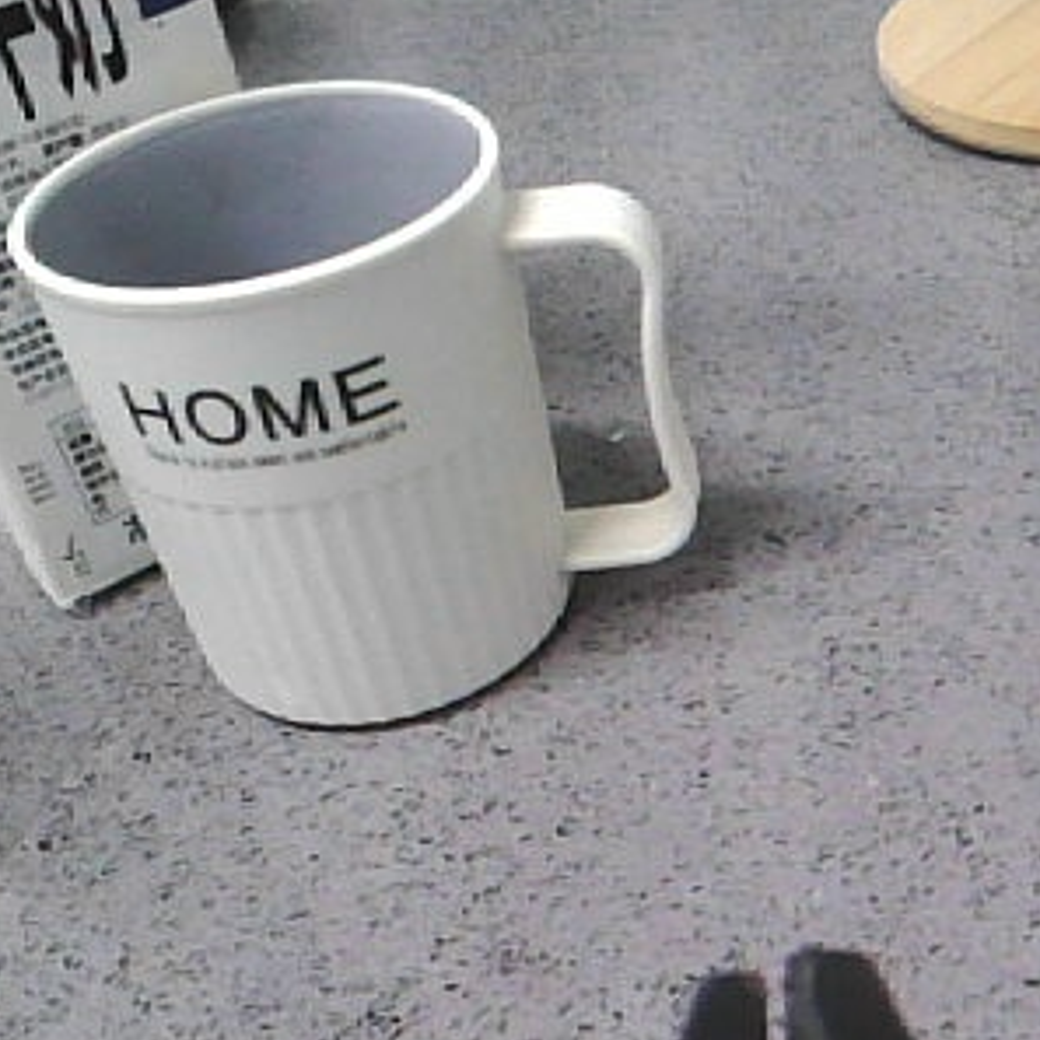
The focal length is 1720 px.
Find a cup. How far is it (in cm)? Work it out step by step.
Pixel: (383, 565)
Edge pixels: (260, 87), (530, 653)
Size in pixels = √((530 − 260)² + (653 − 87)²) = 627 px
Real size ≈ 11.8 cm
Distance = focal length × real size ÷ size in pixels = 1720 × 11.8 ÷ 627 = 32.4 cm
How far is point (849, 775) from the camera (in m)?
0.309
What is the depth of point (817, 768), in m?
0.311
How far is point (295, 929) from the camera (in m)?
0.294
